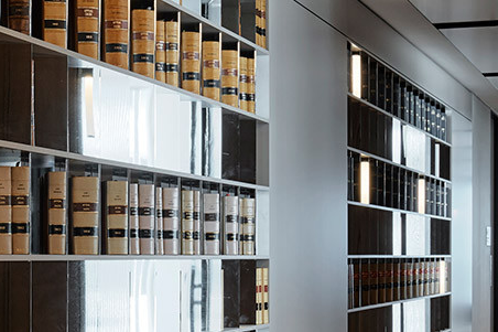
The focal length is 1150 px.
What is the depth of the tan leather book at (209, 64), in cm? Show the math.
Endpoints: (211, 37), (210, 99)
True size ≈ 26.8 cm
Size in pixels = √((211 − 210)² + (99 − 37)²) = 62 px
Distance from the camera = focal length × true size ÷ size in pixels = 1150 × 26.8 ÷ 62 = 497.1 cm
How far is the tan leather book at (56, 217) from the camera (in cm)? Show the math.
Endpoints: (56, 168), (56, 254)
True size ≈ 28.4 cm
Size in pixels = 254 − 168 = 86 px
Distance from the camera = focal length × true size ÷ size in pixels = 1150 × 28.4 ÷ 86 = 379.8 cm
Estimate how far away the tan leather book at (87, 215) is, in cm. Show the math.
Endpoints: (85, 175), (85, 255)
True size ≈ 27.8 cm
Size in pixels = 255 − 175 = 80 px
Distance from the camera = focal length × true size ÷ size in pixels = 1150 × 27.8 ÷ 80 = 399.6 cm
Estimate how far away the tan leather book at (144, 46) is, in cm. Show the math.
Endpoints: (143, 6), (143, 75)
True size ≈ 26.4 cm
Size in pixels = 75 − 6 = 69 px
Distance from the camera = focal length × true size ÷ size in pixels = 1150 × 26.4 ÷ 69 = 440.0 cm
